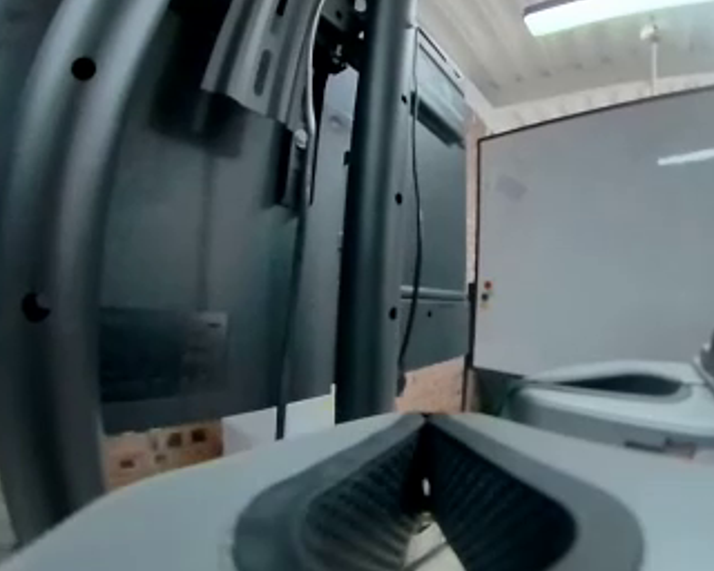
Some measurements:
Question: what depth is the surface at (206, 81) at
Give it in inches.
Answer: Estimated at 7.4 inches.

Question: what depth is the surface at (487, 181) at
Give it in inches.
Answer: Estimated at 43.9 inches.

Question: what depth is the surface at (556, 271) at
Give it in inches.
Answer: Estimated at 35.2 inches.

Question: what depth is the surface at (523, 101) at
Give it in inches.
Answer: Estimated at 90.9 inches.

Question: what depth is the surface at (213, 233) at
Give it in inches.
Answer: Estimated at 9.6 inches.

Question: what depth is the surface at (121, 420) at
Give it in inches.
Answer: Estimated at 7.7 inches.

